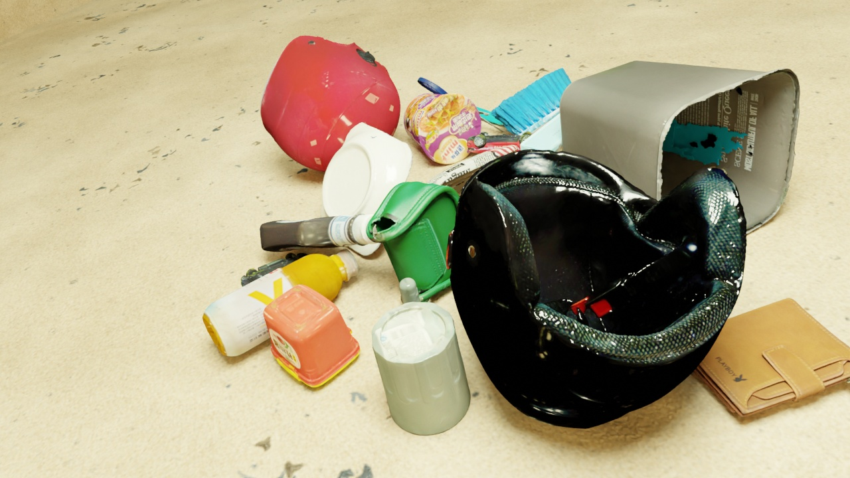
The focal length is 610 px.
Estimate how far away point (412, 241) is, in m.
0.688
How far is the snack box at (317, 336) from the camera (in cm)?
66.7
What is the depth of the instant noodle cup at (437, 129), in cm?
99.2
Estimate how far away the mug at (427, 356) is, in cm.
60.2
